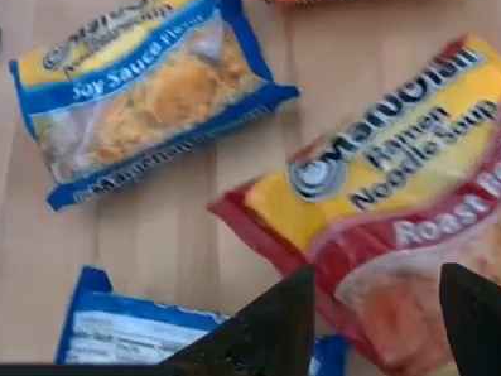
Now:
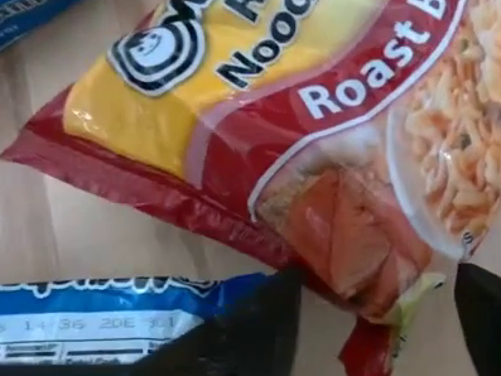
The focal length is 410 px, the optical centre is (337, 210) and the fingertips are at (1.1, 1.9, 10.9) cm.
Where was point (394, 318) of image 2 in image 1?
out of view
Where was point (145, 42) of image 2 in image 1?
[309, 167]
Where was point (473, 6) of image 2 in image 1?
out of view
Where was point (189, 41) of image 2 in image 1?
[336, 173]
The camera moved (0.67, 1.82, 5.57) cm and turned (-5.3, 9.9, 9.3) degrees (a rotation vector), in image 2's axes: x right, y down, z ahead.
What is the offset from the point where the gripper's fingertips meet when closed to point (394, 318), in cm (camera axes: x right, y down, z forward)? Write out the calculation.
Same point in image 1: out of view, so can't triangulate
Depth ≈ 8.9 cm
Right of the camera = (x - centre x) · depth / focal length = (394 - 337) · 8.9 / 410 = 1.2 cm
Down from the camera = (y - centre y) · depth / focal length = (318 - 210) · 8.9 / 410 = 2.3 cm
Offset = (right, down, depth) - fingertips = (1.2, 2.3, 8.9) - (1.1, 1.9, 10.9) = (0.1, 0.4, -2.0) cm
Between the fingers? yes
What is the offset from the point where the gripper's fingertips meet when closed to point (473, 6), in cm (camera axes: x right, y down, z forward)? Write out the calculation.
Same point in image 1: out of view, so can't triangulate
Depth ≈ 9.8 cm
Right of the camera = (x - centre x) · depth / focal length = (473 - 337) · 9.8 / 410 = 3.3 cm
Down from the camera = (y - centre y) · depth / focal length = (6 - 210) · 9.8 / 410 = -4.9 cm
Offset = (right, down, depth) - fingertips = (3.3, -4.9, 9.8) - (1.1, 1.9, 10.9) = (2.2, -6.8, -1.1) cm
Between the fingers? no
